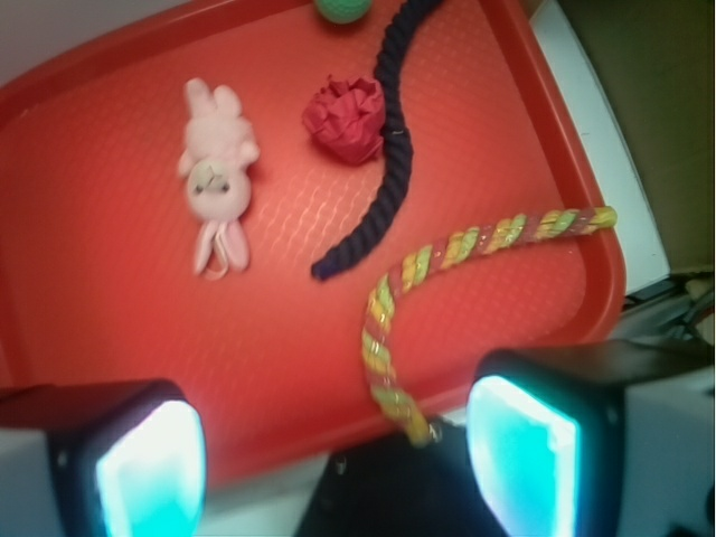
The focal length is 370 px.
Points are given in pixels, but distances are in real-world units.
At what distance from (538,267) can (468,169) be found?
0.262 feet

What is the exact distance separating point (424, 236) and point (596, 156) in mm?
147

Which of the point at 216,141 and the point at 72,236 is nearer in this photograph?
the point at 216,141

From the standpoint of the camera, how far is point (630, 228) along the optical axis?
0.252 m

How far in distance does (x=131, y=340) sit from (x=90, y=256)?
0.208ft

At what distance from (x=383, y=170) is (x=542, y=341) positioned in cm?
15.2

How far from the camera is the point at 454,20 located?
24.9cm

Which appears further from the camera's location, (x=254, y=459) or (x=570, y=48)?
(x=570, y=48)

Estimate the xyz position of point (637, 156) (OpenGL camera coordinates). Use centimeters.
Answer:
(21.6, 8.6, -25.0)

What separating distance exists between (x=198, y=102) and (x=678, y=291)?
1.111 ft

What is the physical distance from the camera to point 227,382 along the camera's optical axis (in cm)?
23.5

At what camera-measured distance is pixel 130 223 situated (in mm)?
240

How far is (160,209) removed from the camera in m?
0.240

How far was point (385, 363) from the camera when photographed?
0.219 m

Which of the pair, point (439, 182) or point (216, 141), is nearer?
point (216, 141)

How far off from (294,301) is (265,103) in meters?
0.134

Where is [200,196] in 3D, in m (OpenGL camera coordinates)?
(-0.079, 0.044, -0.208)

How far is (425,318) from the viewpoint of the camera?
0.237 meters

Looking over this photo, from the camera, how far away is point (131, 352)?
0.773 feet

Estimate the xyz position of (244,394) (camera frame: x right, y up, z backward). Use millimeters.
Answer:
(-61, -77, -234)

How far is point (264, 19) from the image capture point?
249mm
